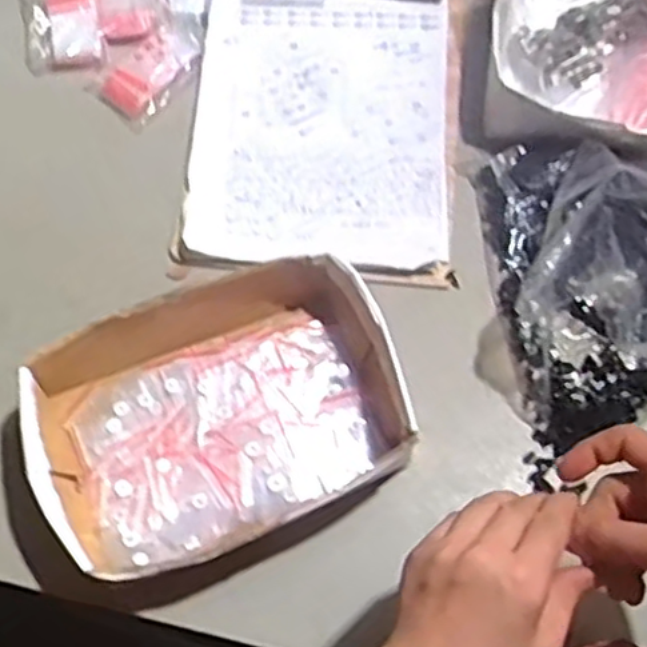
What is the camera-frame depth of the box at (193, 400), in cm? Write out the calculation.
Edges: (30, 489), (393, 346)
Physical span parallel to the image plane ≈ 27.1 cm
Apparent span = √((393 − 30)² + (489 − 346)²) = 390 px
Focal length ≈ 860 px
Depth = focal length × physical span ÷ apparent span = 860 × 27.1 ÷ 390 = 59.8 cm
